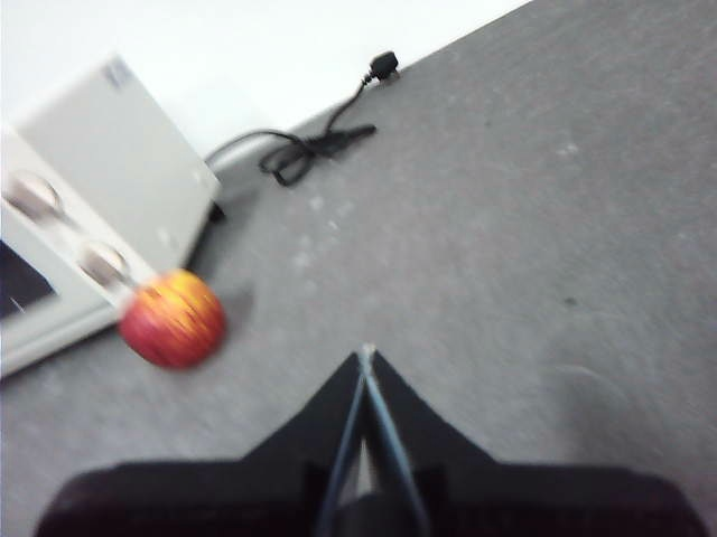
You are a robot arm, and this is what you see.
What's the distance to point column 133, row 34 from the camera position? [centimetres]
Around 67.5cm.

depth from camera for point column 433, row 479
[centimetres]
Around 6.4cm.

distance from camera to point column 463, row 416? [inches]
Around 10.0in.

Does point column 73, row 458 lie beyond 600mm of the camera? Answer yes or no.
No.

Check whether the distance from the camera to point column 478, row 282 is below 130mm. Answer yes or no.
No.

